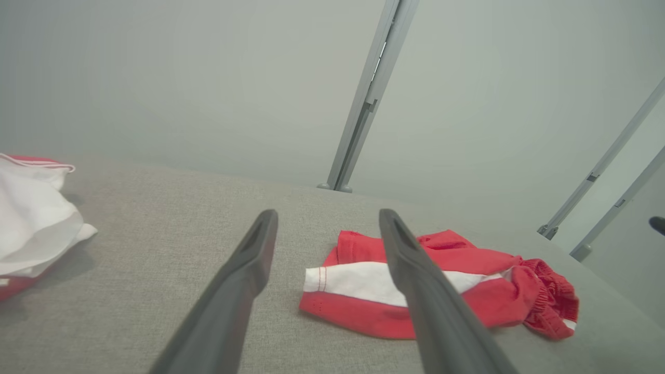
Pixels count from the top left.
Camera distance of the surface at (110, 66) in centimeters? Format: JSON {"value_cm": 48}
Camera distance of the surface at (341, 202) in centimeters? Format: JSON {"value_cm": 42}
Camera distance of the surface at (261, 337) in centimeters? Format: JSON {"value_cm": 18}
Camera distance of the surface at (562, 229) in centimeters? Format: JSON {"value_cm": 101}
Camera distance of the surface at (114, 152) in centimeters? Format: JSON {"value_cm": 56}
